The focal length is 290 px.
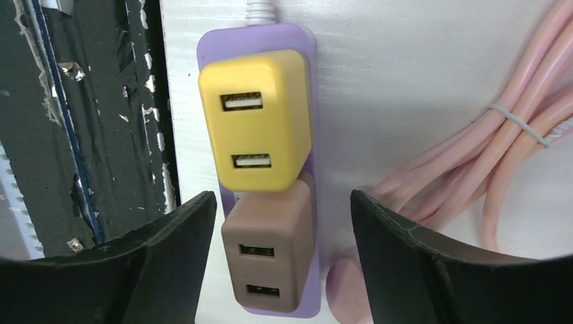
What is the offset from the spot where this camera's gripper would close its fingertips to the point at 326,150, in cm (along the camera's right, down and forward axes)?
(2.5, -2.3, 1.3)

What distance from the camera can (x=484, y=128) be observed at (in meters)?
0.130

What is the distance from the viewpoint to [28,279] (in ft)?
0.150

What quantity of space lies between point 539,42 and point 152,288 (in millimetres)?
169

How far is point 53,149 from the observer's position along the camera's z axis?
185 mm

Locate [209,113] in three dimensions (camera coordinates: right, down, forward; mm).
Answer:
(-22, -14, 84)

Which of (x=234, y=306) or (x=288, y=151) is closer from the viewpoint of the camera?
(x=288, y=151)

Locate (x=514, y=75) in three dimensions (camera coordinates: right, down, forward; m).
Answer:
(0.100, -0.038, 0.127)

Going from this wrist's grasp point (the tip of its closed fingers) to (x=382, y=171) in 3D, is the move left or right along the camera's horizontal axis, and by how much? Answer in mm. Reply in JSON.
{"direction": "right", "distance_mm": 55}

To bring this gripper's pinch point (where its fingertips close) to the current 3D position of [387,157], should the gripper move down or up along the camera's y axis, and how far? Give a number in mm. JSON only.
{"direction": "up", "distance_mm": 20}

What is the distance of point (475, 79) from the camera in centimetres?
13.7

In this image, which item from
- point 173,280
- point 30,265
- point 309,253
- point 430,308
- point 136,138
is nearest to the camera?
point 30,265

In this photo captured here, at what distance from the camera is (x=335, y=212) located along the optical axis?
6.91 inches

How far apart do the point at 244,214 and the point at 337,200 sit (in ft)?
0.280

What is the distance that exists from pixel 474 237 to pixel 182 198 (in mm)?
179

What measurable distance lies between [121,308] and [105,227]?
16.8 cm

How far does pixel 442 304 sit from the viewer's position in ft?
0.206

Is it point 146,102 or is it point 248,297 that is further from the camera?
point 146,102

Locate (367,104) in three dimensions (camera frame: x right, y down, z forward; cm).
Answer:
(4.2, -3.0, 14.9)

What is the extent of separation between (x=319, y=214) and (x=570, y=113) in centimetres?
12.3

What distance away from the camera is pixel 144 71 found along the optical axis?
16.0 cm

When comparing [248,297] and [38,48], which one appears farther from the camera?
[38,48]

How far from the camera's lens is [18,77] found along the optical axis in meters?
0.170

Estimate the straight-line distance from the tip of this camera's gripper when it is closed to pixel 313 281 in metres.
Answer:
0.053

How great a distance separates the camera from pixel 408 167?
0.151m

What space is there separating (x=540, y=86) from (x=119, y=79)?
0.204m

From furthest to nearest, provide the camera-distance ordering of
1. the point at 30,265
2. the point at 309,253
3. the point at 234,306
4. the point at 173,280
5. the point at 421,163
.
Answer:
the point at 234,306, the point at 421,163, the point at 309,253, the point at 173,280, the point at 30,265
